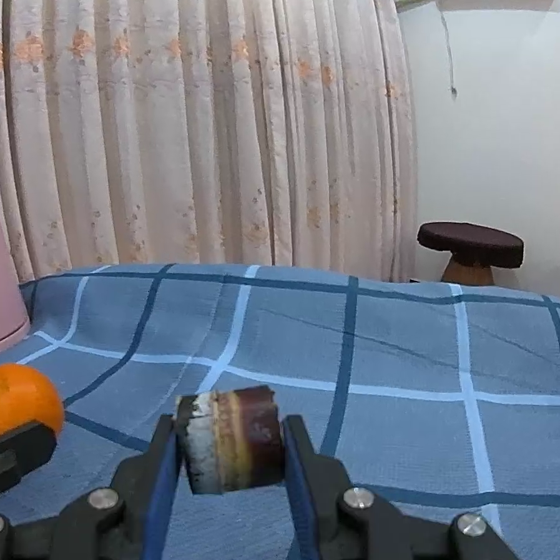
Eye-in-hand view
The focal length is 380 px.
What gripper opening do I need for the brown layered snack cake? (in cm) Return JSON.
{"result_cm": 3}
